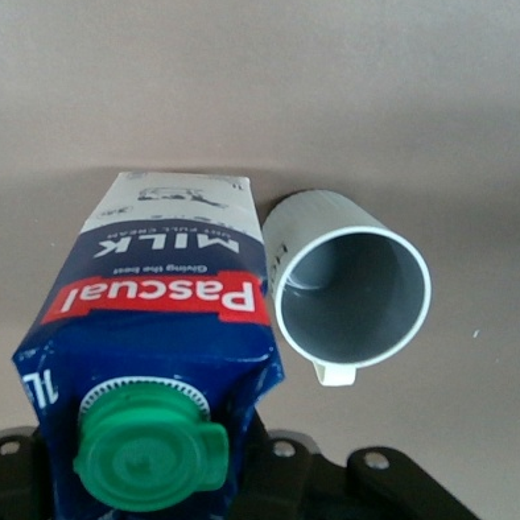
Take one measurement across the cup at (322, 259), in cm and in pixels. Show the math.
Real size ≈ 11.6 cm
Endpoints: (278, 205), (397, 351)
Apparent size = √((397 − 278)² + (351 − 205)²) = 188 px
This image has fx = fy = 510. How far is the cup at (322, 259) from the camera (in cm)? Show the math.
Depth = focal length × real size ÷ apparent size = 510 × 11.6 ÷ 188 = 31.5 cm
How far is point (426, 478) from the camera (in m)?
0.10
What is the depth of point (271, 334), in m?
0.13
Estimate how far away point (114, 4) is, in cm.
31.6
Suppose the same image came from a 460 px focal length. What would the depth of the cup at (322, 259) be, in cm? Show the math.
Depth = focal length × real size ÷ apparent size = 460 × 11.6 ÷ 188 = 28.4 cm
